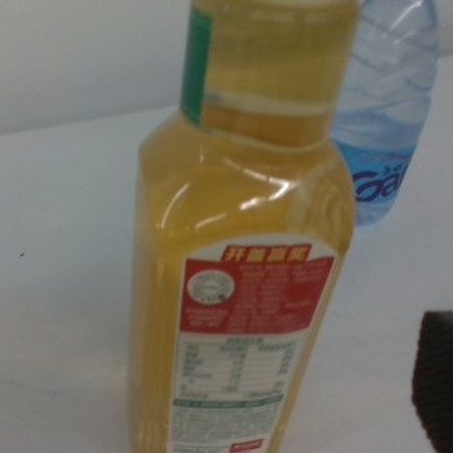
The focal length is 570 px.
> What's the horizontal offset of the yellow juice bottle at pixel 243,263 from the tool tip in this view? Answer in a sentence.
The off-center distance of the yellow juice bottle at pixel 243,263 from the gripper centerline is 1.6 cm right.
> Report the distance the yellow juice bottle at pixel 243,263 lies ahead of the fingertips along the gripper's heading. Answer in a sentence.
The forward distance from the fingertips along the gripper's pointing direction to the yellow juice bottle at pixel 243,263 is 3.7 cm.
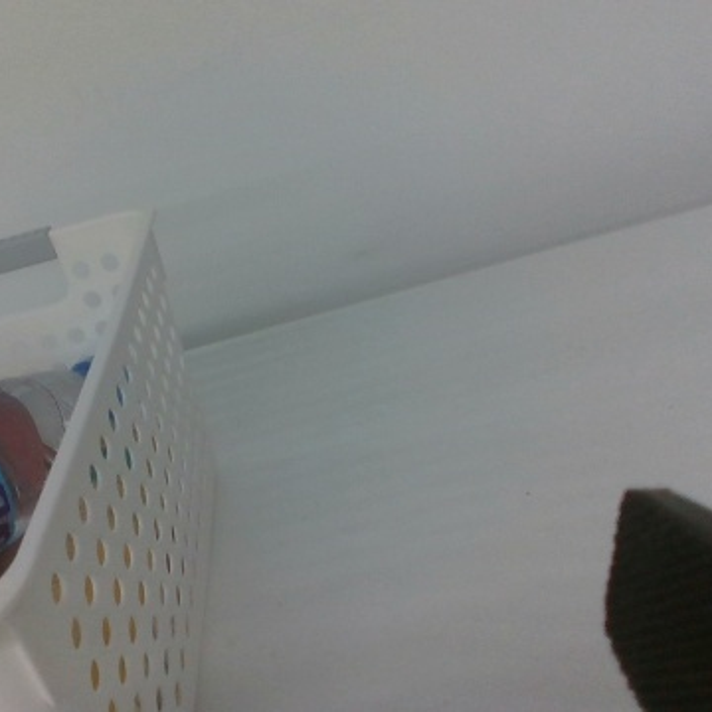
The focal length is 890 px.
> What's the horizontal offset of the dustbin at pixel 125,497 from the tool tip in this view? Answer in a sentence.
The off-center distance of the dustbin at pixel 125,497 from the gripper centerline is 3.6 cm left.
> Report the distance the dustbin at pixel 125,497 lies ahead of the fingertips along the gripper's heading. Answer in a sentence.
The forward distance from the fingertips along the gripper's pointing direction to the dustbin at pixel 125,497 is 15.9 cm.
